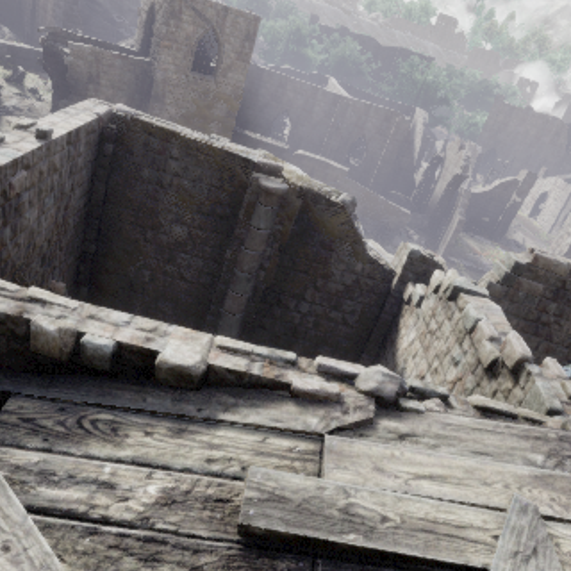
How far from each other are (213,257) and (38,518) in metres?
11.6

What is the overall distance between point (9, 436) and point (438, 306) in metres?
9.95

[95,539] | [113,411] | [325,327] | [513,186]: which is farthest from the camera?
[513,186]

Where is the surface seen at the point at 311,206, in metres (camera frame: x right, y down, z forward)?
(0.73, -2.12, 15.64)

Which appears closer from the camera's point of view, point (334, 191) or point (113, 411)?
point (113, 411)

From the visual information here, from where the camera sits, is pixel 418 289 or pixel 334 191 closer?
pixel 418 289

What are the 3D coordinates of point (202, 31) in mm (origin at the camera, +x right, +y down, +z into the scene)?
(-5040, -15546, 36077)

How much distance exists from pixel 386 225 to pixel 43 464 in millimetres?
42833

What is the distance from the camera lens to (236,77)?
38.5 meters

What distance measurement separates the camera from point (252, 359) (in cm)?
683

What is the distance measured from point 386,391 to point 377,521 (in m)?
1.78

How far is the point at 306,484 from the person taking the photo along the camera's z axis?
17.8 ft

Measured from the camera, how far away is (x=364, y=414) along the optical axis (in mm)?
6444

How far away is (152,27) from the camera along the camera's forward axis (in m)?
36.7

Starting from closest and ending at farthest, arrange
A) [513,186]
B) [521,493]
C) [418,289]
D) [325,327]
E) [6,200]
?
[521,493], [6,200], [418,289], [325,327], [513,186]

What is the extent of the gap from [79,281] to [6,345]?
10.5 metres

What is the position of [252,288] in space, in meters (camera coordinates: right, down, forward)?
(-0.91, 0.12, 16.27)

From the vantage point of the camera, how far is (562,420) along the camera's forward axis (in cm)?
748

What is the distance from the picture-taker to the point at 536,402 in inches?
313

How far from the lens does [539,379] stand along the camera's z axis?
849 centimetres

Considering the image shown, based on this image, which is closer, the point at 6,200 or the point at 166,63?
the point at 6,200

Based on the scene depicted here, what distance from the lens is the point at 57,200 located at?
1279cm

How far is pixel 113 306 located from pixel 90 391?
11.1 meters
